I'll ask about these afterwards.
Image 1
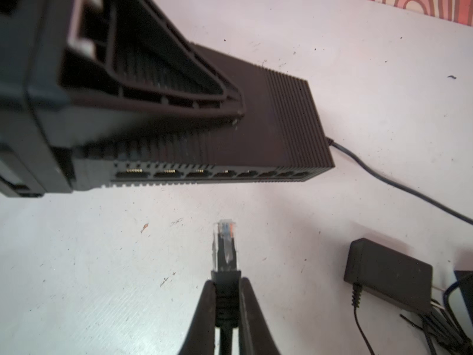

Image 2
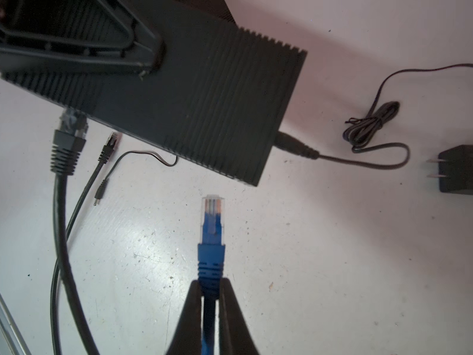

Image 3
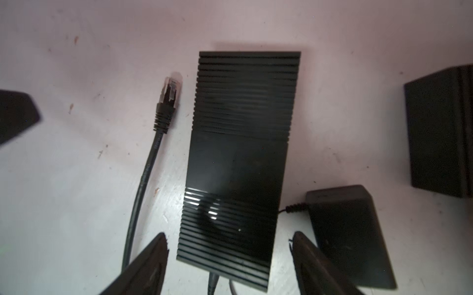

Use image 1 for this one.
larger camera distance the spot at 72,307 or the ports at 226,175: The spot at 72,307.
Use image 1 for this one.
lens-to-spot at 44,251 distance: 8 inches.
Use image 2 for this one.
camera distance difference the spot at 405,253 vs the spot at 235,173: 4 inches.
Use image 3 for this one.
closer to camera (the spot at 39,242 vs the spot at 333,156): The spot at 333,156.
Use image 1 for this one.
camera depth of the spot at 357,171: 9 inches.
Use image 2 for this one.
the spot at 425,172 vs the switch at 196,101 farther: The spot at 425,172.
